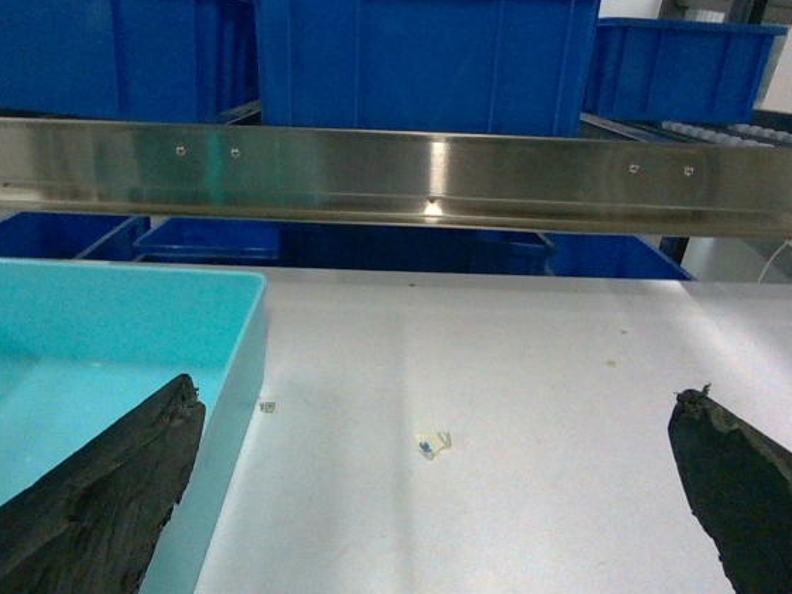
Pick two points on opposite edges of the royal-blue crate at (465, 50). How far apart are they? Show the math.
Real span ≈ 31.8 cm
Endpoints: (258, 42), (589, 56)
Apparent span = sqrt((589 - 258)^2 + (56 - 42)^2) = 331 px
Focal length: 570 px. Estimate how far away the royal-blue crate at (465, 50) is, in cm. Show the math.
Depth = focal length * real span / apparent span = 570 * 31.8 / 331 = 54.8 cm
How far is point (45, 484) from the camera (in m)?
0.07
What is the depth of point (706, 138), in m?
0.94
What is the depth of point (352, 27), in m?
0.54
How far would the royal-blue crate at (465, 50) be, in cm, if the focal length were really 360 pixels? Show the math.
Depth = focal length * real span / apparent span = 360 * 31.8 / 331 = 34.6 cm
